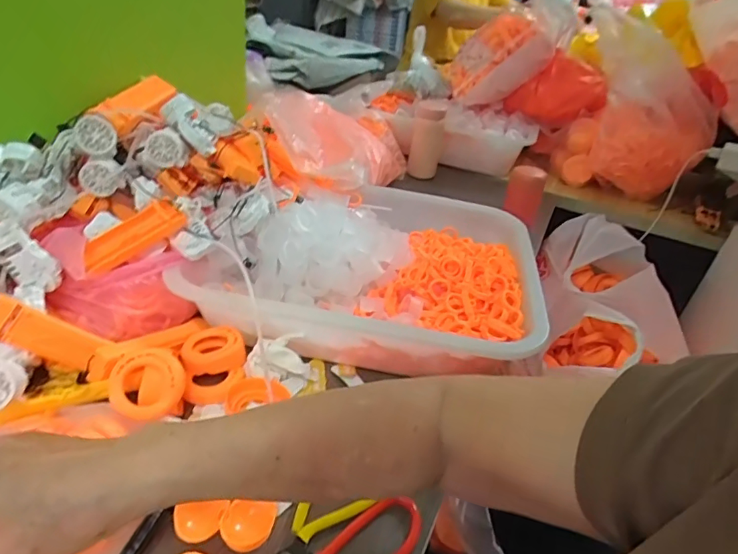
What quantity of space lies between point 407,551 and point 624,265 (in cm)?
62.4

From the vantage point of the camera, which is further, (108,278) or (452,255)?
(452,255)

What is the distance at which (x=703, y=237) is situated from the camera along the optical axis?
34.08 inches

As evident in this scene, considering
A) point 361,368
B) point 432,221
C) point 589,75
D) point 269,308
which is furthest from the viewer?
point 589,75

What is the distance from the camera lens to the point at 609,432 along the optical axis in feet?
0.75

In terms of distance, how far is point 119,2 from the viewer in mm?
692

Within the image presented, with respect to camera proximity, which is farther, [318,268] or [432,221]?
[432,221]

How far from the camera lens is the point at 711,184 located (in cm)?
86.9

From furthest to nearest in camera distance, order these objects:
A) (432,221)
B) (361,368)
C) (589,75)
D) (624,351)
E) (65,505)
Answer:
(589,75) > (624,351) > (432,221) > (361,368) > (65,505)

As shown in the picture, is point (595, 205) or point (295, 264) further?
point (595, 205)

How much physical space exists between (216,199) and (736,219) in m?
0.76

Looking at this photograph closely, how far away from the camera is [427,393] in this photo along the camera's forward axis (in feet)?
1.05

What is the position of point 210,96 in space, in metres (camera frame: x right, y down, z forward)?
(-0.248, -0.282, 0.768)

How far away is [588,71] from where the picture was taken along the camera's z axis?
0.92m

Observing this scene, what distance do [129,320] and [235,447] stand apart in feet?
0.82

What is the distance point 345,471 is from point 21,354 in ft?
1.01

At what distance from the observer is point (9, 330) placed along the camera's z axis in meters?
0.40

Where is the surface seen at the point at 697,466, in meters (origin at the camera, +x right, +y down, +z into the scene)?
(0.128, 0.073, 0.191)

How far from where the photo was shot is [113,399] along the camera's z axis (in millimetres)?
399

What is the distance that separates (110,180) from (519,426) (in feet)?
1.45

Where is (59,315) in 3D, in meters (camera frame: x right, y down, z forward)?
(-0.286, 0.036, 0.454)

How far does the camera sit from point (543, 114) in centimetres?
96.8

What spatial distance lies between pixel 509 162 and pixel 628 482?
822 millimetres
